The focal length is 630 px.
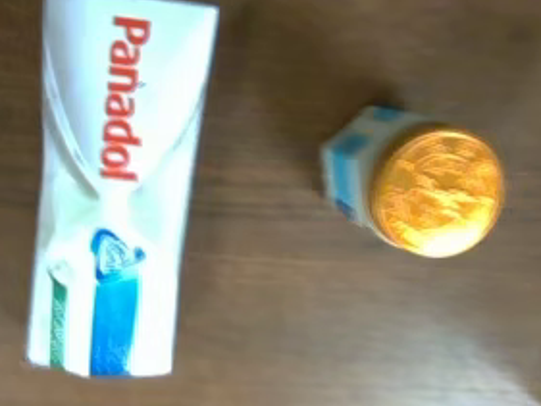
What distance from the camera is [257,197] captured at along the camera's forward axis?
23.4 cm

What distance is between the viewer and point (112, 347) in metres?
0.199

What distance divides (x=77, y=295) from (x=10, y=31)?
0.293 ft

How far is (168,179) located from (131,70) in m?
0.034

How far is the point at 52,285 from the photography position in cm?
19.1

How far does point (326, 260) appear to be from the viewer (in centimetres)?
24.6

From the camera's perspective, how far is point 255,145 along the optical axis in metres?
0.230

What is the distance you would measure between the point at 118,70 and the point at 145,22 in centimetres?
1.6

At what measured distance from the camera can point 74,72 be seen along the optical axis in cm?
17.9

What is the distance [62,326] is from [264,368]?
90 mm

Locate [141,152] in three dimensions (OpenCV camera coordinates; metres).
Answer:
(-0.039, -0.015, 0.188)

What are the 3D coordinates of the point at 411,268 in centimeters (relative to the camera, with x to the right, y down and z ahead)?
(5.5, 2.6, 25.6)

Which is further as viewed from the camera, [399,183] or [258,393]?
[258,393]

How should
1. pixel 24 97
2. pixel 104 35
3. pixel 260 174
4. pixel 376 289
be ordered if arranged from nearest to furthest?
pixel 104 35 → pixel 24 97 → pixel 260 174 → pixel 376 289

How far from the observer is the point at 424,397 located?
0.892 ft

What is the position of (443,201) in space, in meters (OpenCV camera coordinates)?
(0.051, 0.000, 0.194)

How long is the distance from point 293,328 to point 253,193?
0.058 m

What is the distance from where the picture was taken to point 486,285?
0.872ft

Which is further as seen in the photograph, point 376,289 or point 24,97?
point 376,289

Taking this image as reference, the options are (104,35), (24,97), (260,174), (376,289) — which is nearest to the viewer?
(104,35)

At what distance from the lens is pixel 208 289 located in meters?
0.237

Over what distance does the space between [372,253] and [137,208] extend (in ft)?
0.332
